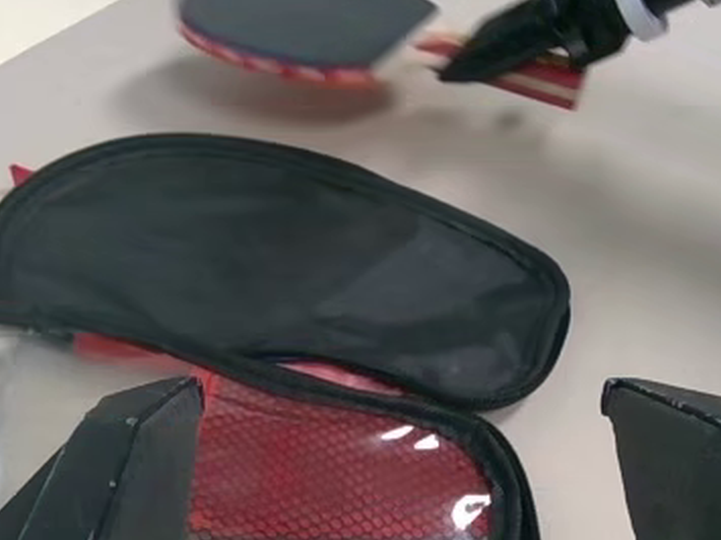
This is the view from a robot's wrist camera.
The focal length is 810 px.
(1) Depth order question: does the point at column 271, row 482 come after the point at column 139, row 411 going away from the camera? Return a boolean.
Solution: true
(2) How far apart are the point at column 610, row 191 and the point at column 423, row 218 in real space, point to point? Reply in plain English.
Solution: The distance separating the point at column 610, row 191 and the point at column 423, row 218 is roughly 10.3cm.
(3) Give me the range from the camera to the point at column 145, row 128. Reply in plain English.
Solution: The distance between the camera and the point at column 145, row 128 comes out to 47.2cm.
(4) Between the point at column 423, row 218 and the point at column 242, row 362, which is at greater depth? Reply in plain English.
Solution: Comparing the point at column 242, row 362 and the point at column 423, row 218, the more distant object is the point at column 423, row 218.
(5) How far is the point at column 565, row 374 located from the point at column 145, row 128? Reply in plain English.
Solution: The straight-line distance between the point at column 565, row 374 and the point at column 145, row 128 is 29.2cm.
(6) Depth comparison between the point at column 610, row 191 and the point at column 565, row 374: which is farther? Reply in plain English.
Solution: Of the point at column 610, row 191 and the point at column 565, row 374, the one farther from the camera is the point at column 610, row 191.
(7) Q: distance between the point at column 271, row 482 and the point at column 139, row 411? Reply in plain English.
Solution: The actual distance between the point at column 271, row 482 and the point at column 139, row 411 is close to 17.6cm.
